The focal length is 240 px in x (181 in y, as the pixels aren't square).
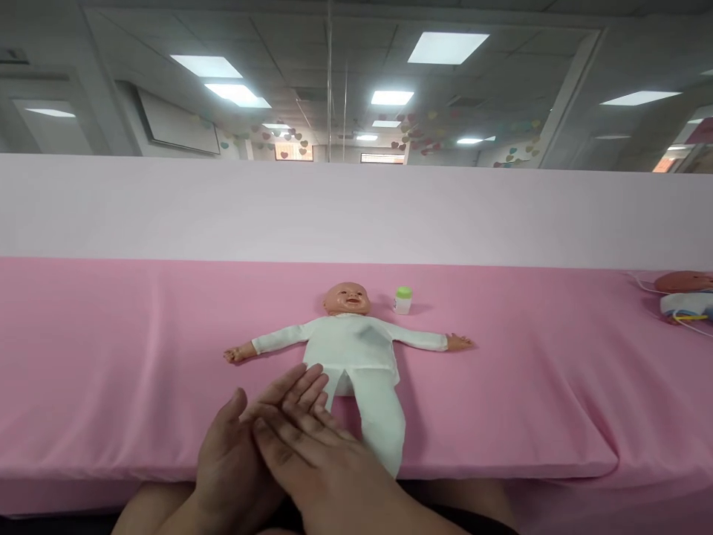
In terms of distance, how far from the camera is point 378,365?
0.395 m

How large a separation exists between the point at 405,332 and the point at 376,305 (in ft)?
0.578

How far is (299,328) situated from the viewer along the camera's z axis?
0.517 m

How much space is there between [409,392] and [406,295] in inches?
11.14

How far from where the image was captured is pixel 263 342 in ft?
1.521

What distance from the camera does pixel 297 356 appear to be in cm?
47.3

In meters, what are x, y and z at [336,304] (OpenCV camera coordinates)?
(-0.046, 0.109, 0.524)

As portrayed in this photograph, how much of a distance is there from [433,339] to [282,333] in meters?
0.313

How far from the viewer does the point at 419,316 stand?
626mm

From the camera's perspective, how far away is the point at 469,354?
0.493m

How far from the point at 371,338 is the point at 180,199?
2.035 meters

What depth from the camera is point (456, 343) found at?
519mm

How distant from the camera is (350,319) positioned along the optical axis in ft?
1.650

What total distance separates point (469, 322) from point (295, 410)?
49.6 cm

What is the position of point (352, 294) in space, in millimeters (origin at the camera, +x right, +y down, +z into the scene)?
(-10, 83, 539)

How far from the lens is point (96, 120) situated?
1.645m

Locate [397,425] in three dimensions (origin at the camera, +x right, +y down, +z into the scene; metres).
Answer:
(0.051, 0.269, 0.307)
